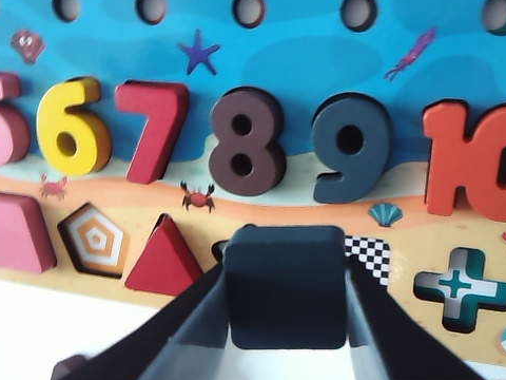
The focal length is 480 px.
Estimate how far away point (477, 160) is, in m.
0.177
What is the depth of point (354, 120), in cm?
18.4
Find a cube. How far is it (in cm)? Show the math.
Pixel: (286, 287)
Opposite edges: (285, 227), (285, 348)
Apparent size = 348 - 227 = 121 px
Real size ≈ 3.0 cm
Depth = focal length · real size / apparent size = 480 · 3.0 / 121 = 11.9 cm
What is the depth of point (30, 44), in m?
0.219
